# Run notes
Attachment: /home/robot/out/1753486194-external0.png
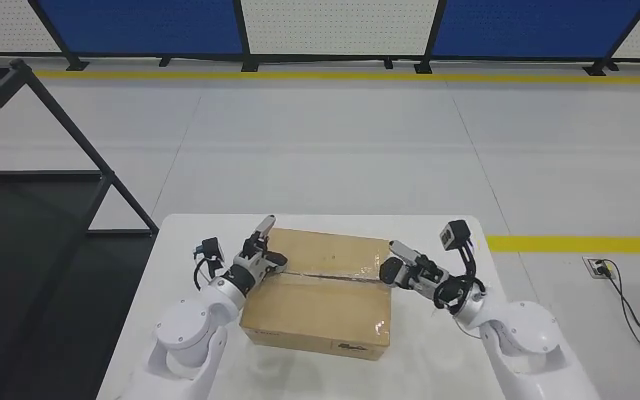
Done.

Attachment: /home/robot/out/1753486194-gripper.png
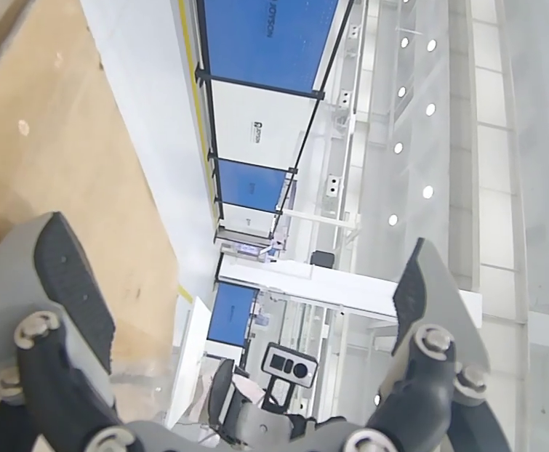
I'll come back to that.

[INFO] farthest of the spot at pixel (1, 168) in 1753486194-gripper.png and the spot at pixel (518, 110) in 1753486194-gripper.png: The spot at pixel (518, 110) in 1753486194-gripper.png.
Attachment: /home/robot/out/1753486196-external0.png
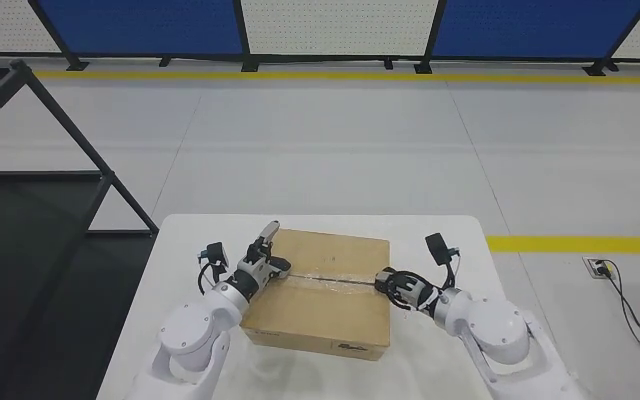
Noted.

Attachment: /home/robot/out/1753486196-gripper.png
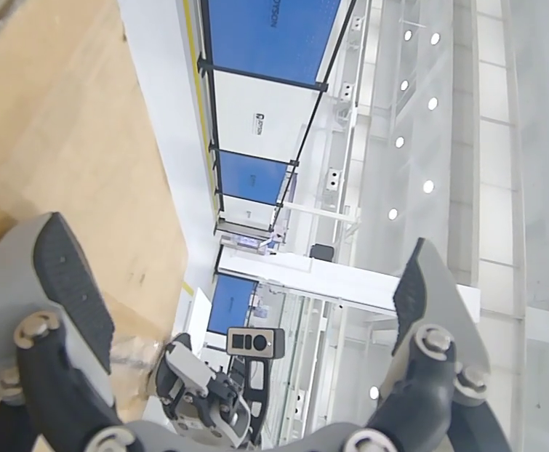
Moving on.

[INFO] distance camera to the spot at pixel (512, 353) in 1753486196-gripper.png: 4.78 m.
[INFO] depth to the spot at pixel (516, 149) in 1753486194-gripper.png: 5.29 m.
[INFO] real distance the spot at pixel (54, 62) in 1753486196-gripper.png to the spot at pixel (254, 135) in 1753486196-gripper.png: 3.81 m.
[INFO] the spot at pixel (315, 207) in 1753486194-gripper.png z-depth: 7.05 m.
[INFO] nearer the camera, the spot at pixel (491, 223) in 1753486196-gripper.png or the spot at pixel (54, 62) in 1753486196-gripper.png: The spot at pixel (54, 62) in 1753486196-gripper.png.
